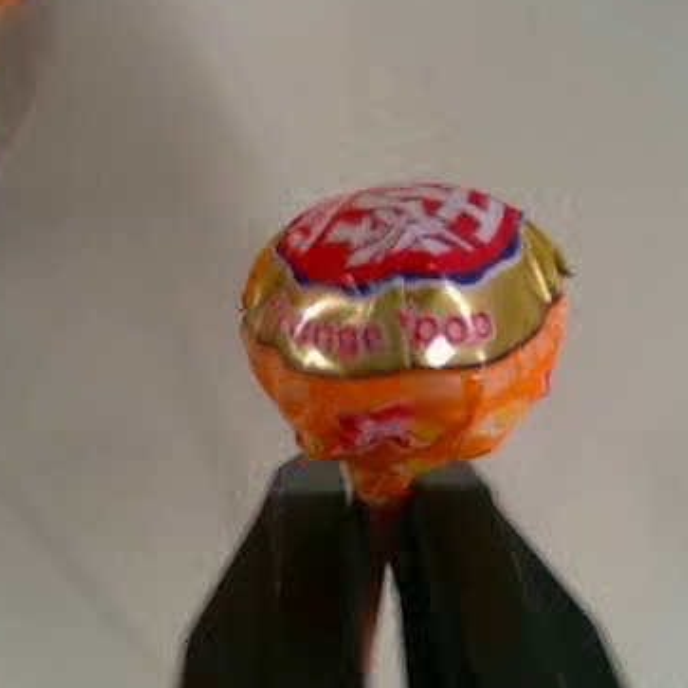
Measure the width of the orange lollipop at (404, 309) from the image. 0.035 m
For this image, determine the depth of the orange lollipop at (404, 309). The camera is 0.073 m from the orange lollipop at (404, 309).
